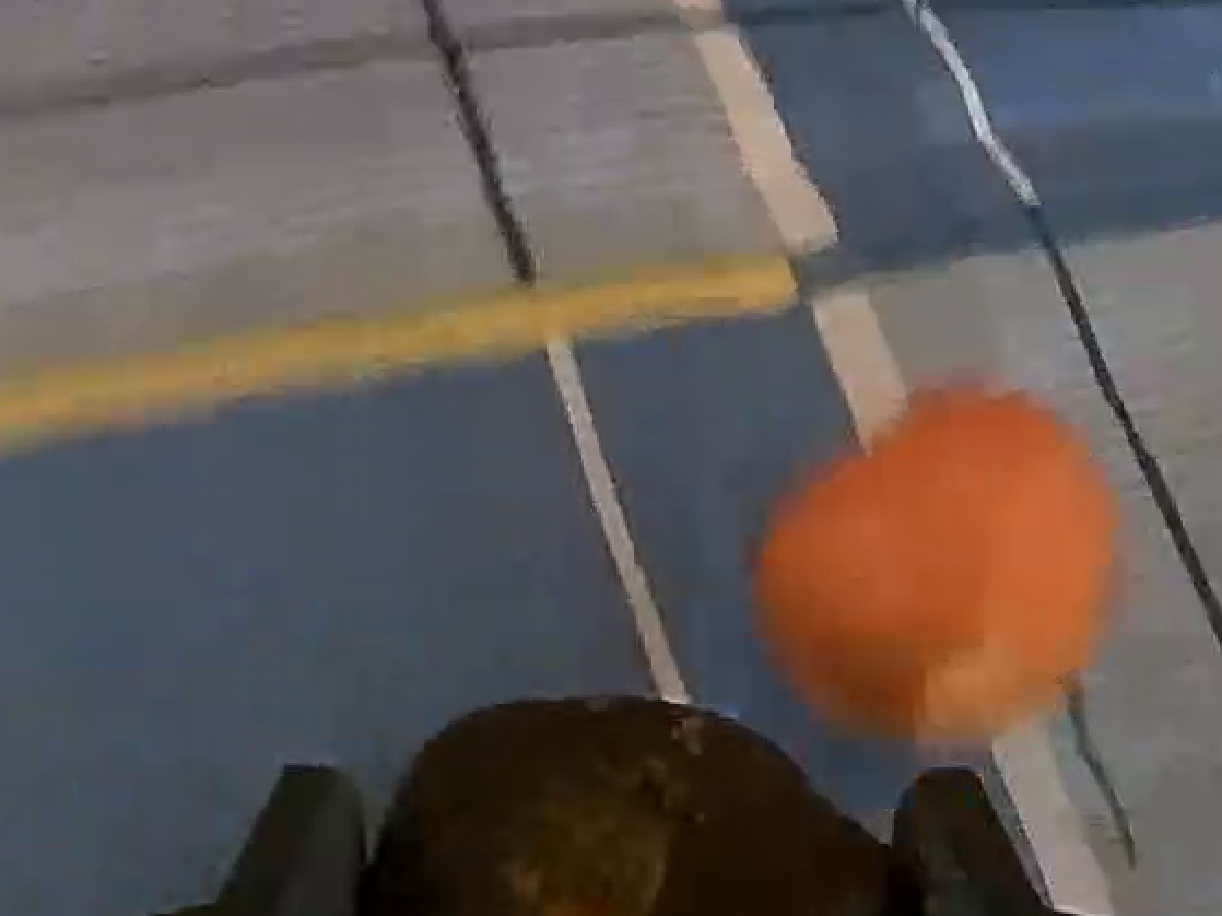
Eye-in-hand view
Width of the smooth round orange fruit @ <936, 562> please. Give it in inches.

A gripper closing on the smooth round orange fruit @ <936, 562> needs an opening of about 1.6 inches.

Tell me the distance from the viewpoint to the smooth round orange fruit @ <936, 562>. Give it in inches.

From the lens, the smooth round orange fruit @ <936, 562> is about 5.1 inches away.

